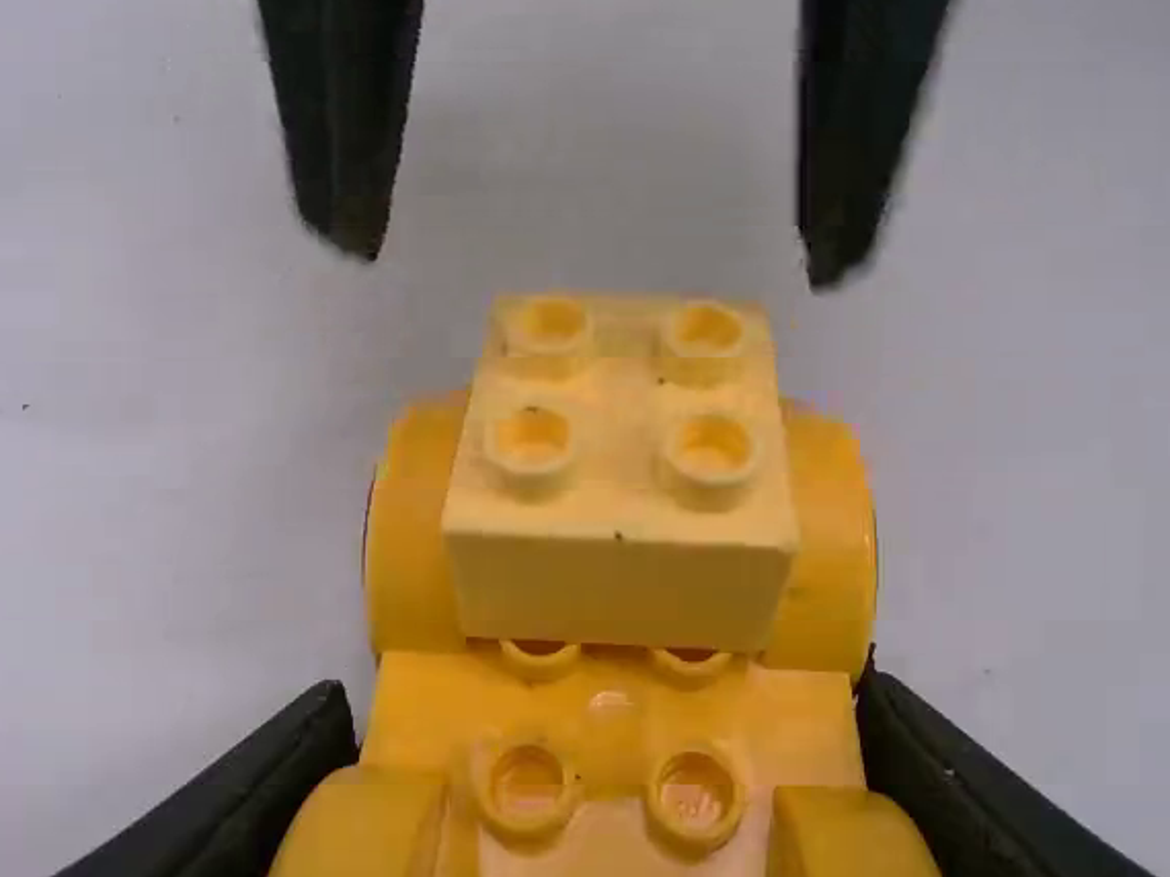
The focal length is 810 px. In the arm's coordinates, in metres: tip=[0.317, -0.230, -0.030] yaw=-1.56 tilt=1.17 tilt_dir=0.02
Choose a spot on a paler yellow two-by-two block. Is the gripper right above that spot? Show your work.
Paler yellow two-by-two block: pixel (618, 475)
Spot straight below the gripper: (602, 722)
Error right in the picture ≈ 0.003 m
Error up in the picture ≈ 0.011 m
Picture right, in the arm's axes = (cos(yaw), sin(yaw)) = (cos(-1.56), sin(-1.56)) = (0.011, -1.000)
Picture up, in the arm's axes = (-sin(yaw), cos(yaw)) = (1.000, 0.011)
Move = error right × picture right + error up × picture up = 0.003 × (0.011, -1.000) + 0.011 × (1.000, 0.011) = (0.011, -0.003) m
Target = tip + move = (0.317, -0.230) + (0.011, -0.003) = (0.328, -0.233) m
Distance to move = √(0.011² + (-0.003)²) = 0.011 m
Lined up (within 0.02 m)? 0.011 < 0.02, so yes
